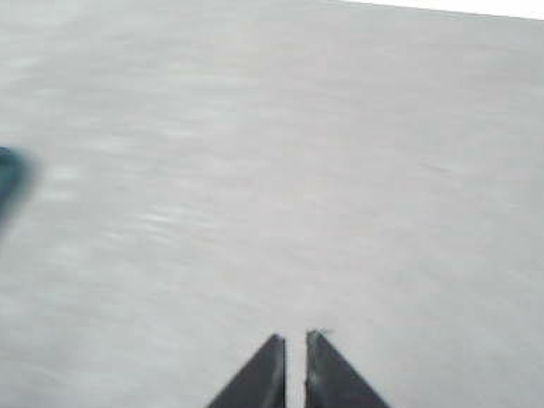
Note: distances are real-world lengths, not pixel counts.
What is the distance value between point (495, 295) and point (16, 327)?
261 millimetres

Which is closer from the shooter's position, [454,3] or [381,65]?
[381,65]

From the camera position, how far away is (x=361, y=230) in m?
0.40

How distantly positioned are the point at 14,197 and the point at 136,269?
4.03 inches

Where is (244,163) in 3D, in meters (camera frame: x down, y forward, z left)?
(-0.028, 0.451, 0.019)

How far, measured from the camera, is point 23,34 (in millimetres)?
579

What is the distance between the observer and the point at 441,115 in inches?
20.32

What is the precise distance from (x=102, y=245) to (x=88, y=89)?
18.2 cm

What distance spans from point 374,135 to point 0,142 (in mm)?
270

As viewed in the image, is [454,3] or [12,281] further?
[454,3]

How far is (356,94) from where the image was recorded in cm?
53.5

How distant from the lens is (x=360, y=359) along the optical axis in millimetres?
327

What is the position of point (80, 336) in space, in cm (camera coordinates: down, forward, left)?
(6.7, 33.0, 9.7)

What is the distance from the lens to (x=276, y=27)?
62.6cm

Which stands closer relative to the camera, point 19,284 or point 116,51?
point 19,284

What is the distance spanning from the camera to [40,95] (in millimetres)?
504

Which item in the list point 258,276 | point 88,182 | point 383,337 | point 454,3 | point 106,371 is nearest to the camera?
point 106,371

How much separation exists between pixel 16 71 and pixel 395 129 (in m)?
0.31

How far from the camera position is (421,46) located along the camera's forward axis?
61.5cm

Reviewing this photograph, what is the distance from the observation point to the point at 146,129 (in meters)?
0.48

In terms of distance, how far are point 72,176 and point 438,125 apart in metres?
0.28

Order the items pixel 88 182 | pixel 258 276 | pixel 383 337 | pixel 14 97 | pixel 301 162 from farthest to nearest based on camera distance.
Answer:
pixel 14 97, pixel 301 162, pixel 88 182, pixel 258 276, pixel 383 337

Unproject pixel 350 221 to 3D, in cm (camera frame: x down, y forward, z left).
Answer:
(1.1, 41.0, -5.1)
